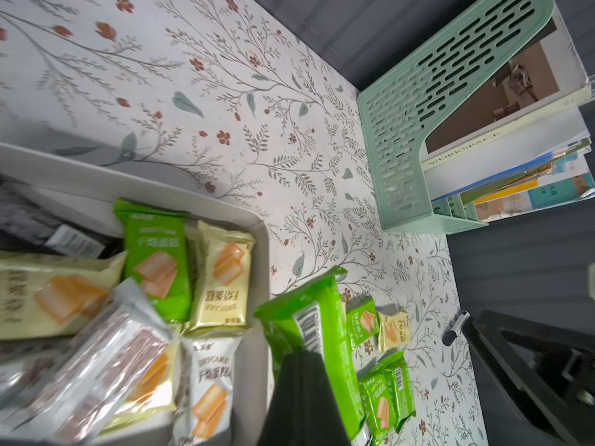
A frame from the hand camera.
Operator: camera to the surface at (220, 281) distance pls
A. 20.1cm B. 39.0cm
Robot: A
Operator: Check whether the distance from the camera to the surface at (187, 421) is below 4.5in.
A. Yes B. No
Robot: B
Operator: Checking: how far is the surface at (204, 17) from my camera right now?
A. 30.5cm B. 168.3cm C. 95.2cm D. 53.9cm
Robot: A
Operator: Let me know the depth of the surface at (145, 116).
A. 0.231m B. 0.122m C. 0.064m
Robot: A
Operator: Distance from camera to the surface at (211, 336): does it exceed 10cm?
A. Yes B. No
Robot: A
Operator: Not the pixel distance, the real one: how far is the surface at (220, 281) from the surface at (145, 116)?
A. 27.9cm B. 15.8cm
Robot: B
